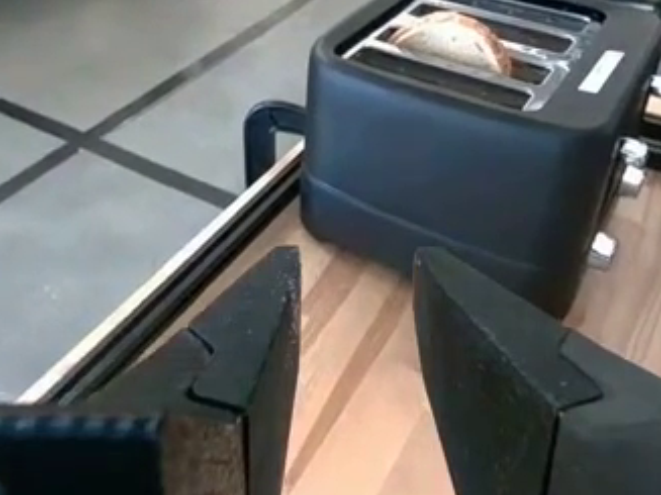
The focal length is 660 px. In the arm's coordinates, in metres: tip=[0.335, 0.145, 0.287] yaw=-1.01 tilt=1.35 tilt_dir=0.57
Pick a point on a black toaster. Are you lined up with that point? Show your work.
Black toaster: at (476, 126)
Spot straight below the gripper: below the image
Offset right in the image ≈ 0.094 m
Offset up in the image ≈ 0.278 m
Image right, in the arm's axes = (cos(yaw), sin(yaw)) = (cos(-1.01), sin(-1.01)) = (0.532, -0.847)
Image up, in the arm's axes = (-sin(yaw), cos(yaw)) = (0.847, 0.532)
Move = offset right × image right + offset up × image up = 0.094 × (0.532, -0.847) + 0.278 × (0.847, 0.532) = (0.285, 0.068) m
New position = tip + move = (0.335, 0.145) + (0.285, 0.068) = (0.620, 0.213) m
Length of the move = √(0.285² + 0.068²) = 0.293 m
Lined up (within 0.02 m)? 0.293 ≥ 0.02, so no
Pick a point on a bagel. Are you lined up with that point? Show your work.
Bagel: at (449, 39)
Spot straight below the gripper: below the image
Offset right in the image ≈ 0.093 m
Offset up in the image ≈ 0.376 m
Image right, in the arm's axes = (cos(yaw), sin(yaw)) = (cos(-1.01), sin(-1.01)) = (0.532, -0.847)
Image up, in the arm's axes = (-sin(yaw), cos(yaw)) = (0.847, 0.532)
Move = offset right × image right + offset up × image up = 0.093 × (0.532, -0.847) + 0.376 × (0.847, 0.532) = (0.368, 0.121) m
New position = tip + move = (0.335, 0.145) + (0.368, 0.121) = (0.703, 0.266) m
Length of the move = √(0.368² + 0.121²) = 0.387 m
Lined up (within 0.02 m)? 0.387 ≥ 0.02, so no
